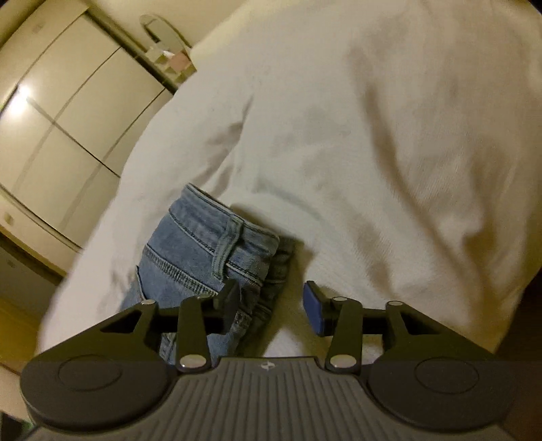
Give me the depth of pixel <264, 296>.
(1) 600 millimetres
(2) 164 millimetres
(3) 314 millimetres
2
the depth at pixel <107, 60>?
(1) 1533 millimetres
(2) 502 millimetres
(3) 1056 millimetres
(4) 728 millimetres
1
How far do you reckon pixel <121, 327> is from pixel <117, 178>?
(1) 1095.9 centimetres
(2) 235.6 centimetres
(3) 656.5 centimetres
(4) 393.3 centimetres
2
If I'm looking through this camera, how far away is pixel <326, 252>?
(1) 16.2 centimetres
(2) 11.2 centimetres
1
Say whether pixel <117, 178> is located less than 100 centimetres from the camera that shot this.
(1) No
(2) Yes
1
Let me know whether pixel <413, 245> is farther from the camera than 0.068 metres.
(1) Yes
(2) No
1
